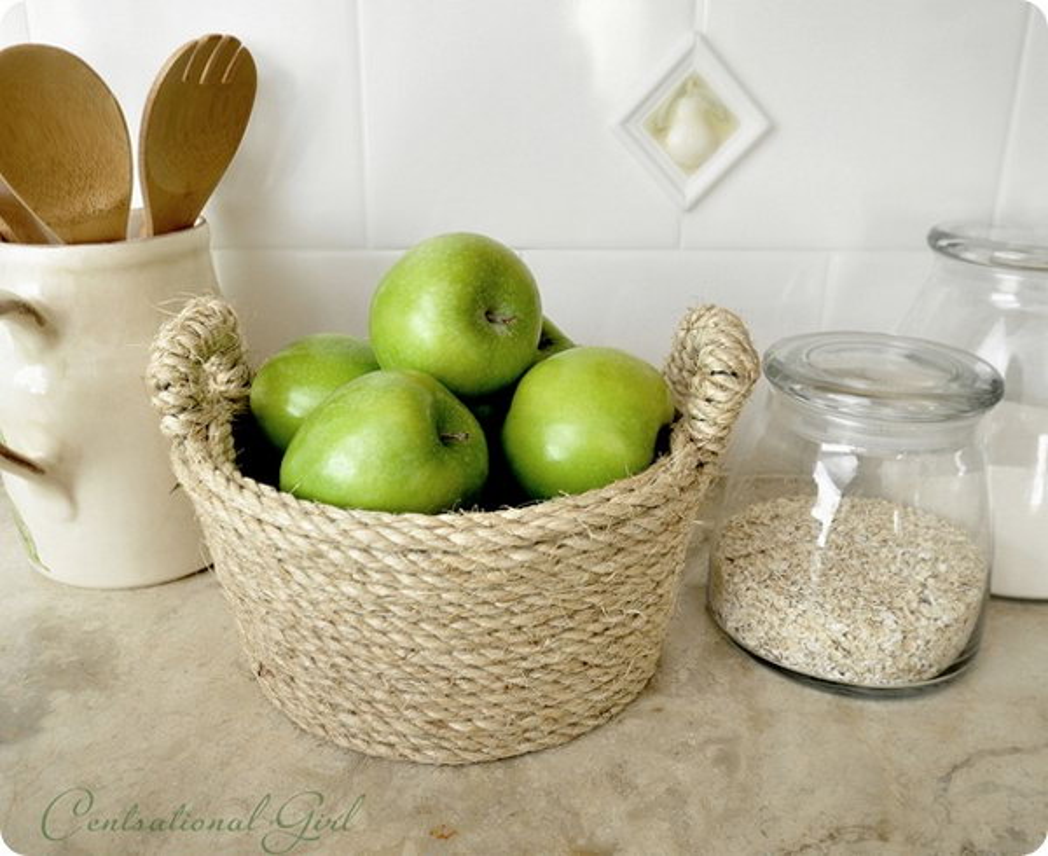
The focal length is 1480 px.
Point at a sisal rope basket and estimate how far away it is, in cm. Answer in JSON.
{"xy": [453, 575], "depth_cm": 54.0}
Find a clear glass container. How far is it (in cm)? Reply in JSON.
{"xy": [861, 514], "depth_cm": 63.6}
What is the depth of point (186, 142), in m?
0.663
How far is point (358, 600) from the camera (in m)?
0.548
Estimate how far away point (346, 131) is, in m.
0.732
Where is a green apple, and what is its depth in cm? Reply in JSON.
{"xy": [388, 448], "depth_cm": 55.5}
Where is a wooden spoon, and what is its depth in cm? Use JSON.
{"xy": [193, 128], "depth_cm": 66.5}
